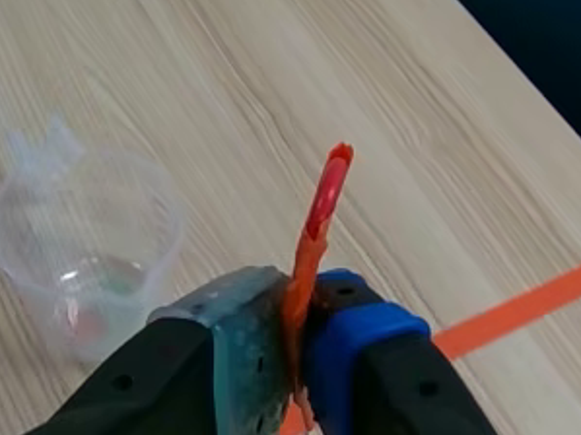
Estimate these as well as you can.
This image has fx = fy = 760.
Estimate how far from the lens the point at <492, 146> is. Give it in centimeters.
Approximately 56.4 cm
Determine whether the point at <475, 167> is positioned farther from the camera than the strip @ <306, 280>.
Yes
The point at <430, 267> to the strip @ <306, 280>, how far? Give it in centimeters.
Approximately 37.8 cm
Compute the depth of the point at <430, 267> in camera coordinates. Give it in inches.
Approximately 19.3 in
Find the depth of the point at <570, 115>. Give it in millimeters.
Approximately 609 mm
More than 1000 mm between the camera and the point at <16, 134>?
No
